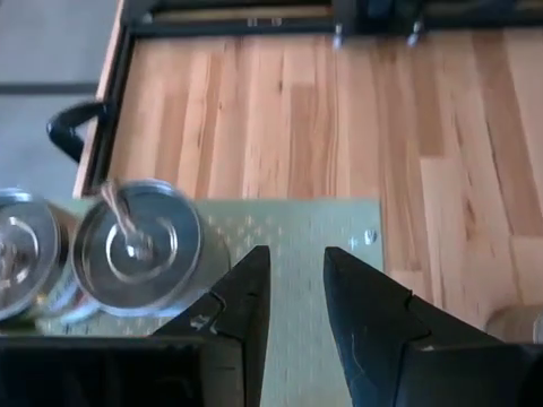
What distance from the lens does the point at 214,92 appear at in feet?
1.710

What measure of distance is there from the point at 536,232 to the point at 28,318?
496 millimetres

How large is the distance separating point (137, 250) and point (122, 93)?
16.18 inches

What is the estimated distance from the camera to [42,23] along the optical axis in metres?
1.732

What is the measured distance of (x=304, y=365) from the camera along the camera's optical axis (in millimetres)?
252

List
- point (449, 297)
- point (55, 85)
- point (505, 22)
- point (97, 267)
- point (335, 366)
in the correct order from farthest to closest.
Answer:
point (55, 85), point (505, 22), point (449, 297), point (335, 366), point (97, 267)

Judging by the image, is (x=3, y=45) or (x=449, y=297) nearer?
(x=449, y=297)

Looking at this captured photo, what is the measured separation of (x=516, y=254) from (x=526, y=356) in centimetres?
46.0

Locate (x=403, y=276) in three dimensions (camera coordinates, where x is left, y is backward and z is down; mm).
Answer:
(-149, -417, 83)

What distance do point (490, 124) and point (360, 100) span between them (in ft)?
0.552

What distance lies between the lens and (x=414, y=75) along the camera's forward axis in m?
0.510

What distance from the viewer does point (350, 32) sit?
522 mm

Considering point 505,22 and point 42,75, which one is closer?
point 505,22

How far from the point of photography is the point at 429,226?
0.435 meters

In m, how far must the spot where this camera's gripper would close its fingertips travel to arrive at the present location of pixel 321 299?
0.167

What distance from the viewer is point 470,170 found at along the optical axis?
456 millimetres

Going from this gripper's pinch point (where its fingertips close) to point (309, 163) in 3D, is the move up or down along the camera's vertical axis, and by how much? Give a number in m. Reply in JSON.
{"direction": "up", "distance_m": 0.072}

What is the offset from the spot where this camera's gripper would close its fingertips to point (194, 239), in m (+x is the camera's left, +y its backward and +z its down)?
(0.049, -0.083, -0.001)

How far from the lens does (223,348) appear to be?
0.152 ft

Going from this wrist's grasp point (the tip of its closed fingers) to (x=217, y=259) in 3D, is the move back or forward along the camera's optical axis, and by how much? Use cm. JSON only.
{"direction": "forward", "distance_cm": 13.2}

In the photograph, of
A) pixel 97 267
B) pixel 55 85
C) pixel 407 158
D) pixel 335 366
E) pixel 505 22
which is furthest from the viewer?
pixel 55 85

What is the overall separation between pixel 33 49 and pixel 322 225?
195.4 cm

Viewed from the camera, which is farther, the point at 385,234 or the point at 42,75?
the point at 42,75

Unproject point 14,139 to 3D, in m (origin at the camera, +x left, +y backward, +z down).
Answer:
(1.083, -1.507, -0.269)

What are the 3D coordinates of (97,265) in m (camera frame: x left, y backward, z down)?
(0.093, -0.193, 0.033)

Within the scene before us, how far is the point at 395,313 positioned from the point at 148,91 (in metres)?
0.535

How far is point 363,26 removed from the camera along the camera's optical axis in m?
0.519
